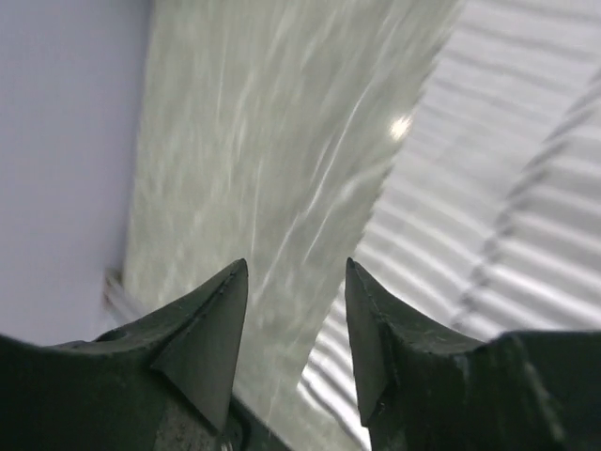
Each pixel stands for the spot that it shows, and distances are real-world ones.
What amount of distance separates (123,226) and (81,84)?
231mm

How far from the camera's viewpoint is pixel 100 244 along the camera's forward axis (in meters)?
0.612

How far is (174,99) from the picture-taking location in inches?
19.39

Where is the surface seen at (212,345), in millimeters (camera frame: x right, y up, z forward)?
(-24, -31, 94)

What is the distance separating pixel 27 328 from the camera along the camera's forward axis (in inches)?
22.53

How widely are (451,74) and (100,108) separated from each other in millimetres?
511

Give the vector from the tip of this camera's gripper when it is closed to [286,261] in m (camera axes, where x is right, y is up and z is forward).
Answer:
(-0.015, -0.019, 0.212)

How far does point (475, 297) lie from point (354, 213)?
0.369 feet

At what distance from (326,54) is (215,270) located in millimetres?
266

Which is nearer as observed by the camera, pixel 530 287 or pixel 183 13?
pixel 530 287

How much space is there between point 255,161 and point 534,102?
0.832ft

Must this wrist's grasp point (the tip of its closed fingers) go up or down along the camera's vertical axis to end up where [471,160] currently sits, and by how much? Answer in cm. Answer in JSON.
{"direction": "up", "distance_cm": 6.1}

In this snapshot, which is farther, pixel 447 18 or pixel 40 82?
pixel 40 82

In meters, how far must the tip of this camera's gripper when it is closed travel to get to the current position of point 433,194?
0.154

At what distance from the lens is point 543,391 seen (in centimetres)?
3.0

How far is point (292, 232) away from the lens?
0.355 metres

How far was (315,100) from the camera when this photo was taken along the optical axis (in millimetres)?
332

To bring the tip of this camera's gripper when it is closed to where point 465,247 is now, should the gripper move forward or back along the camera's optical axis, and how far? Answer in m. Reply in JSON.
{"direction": "forward", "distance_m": 0.101}

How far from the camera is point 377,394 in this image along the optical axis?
7.5 centimetres

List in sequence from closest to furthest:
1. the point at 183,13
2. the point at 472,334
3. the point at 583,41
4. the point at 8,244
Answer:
the point at 583,41
the point at 472,334
the point at 183,13
the point at 8,244

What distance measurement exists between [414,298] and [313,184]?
5.25 inches

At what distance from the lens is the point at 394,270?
0.285m

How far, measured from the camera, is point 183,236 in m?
0.484

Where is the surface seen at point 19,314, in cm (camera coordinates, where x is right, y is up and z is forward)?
(-44.2, -13.8, 55.8)

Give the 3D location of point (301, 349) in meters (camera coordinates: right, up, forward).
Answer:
(-0.006, -0.120, 0.351)

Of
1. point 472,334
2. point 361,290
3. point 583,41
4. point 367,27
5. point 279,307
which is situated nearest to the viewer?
point 361,290

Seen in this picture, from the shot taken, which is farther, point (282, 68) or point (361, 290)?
point (282, 68)
